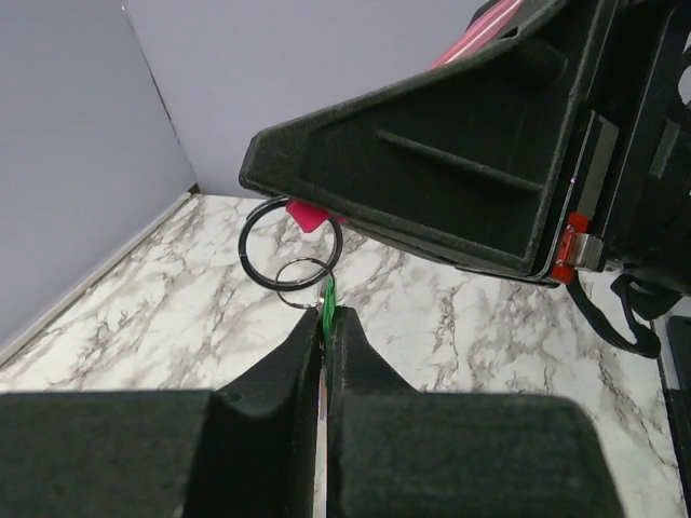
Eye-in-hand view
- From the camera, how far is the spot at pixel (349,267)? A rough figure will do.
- ~23 inches
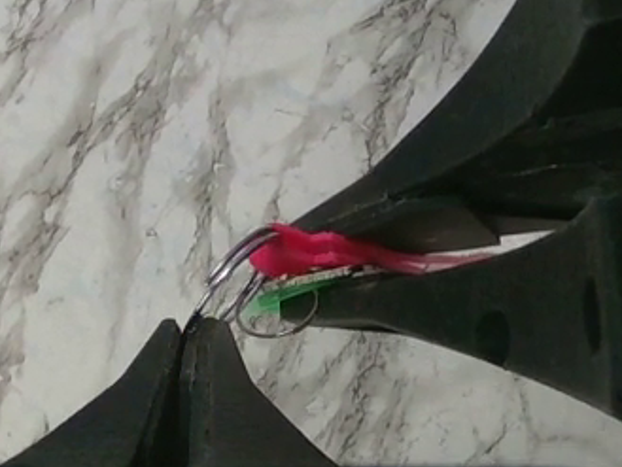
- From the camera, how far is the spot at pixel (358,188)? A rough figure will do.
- ~6 inches
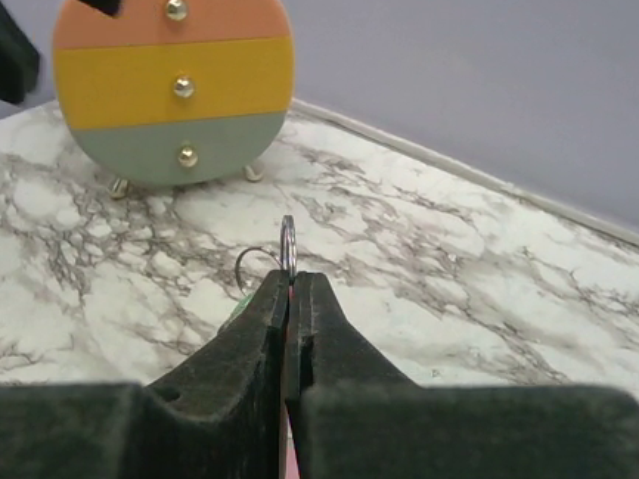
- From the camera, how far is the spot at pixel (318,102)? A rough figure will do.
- ~33 inches
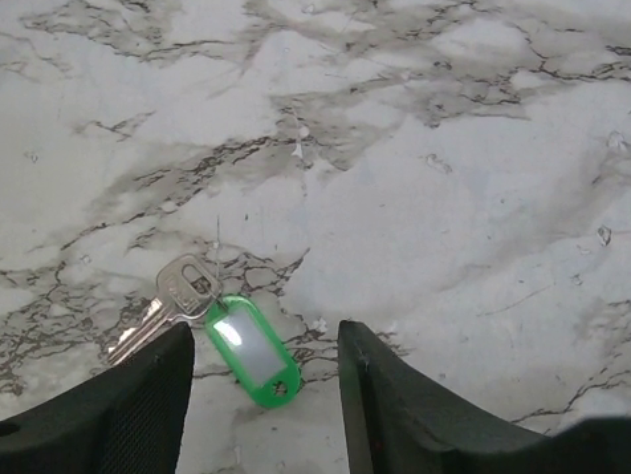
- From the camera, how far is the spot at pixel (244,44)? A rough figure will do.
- ~9 inches
